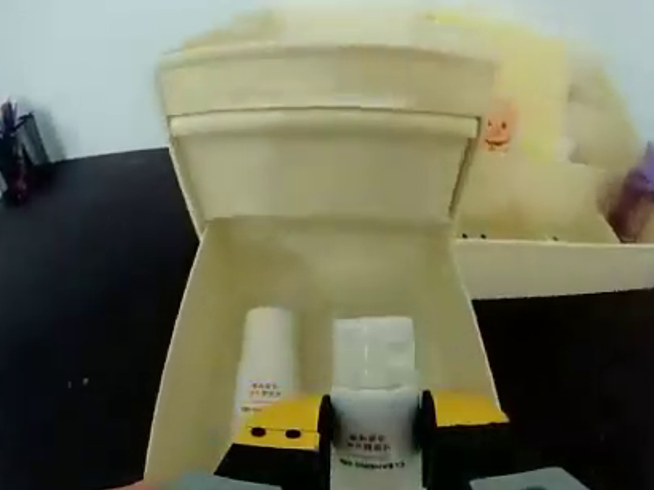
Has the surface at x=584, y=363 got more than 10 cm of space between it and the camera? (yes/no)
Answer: yes
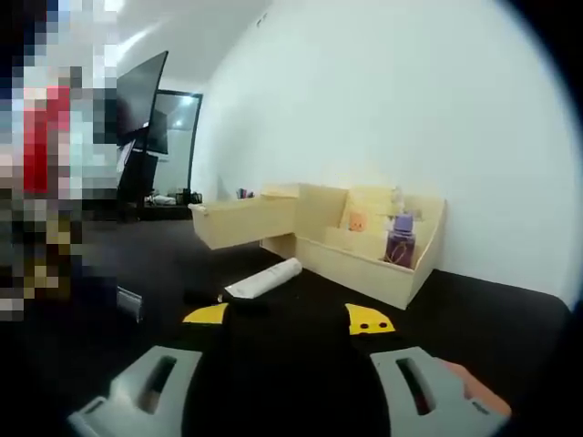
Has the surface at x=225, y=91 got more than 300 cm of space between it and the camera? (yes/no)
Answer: no
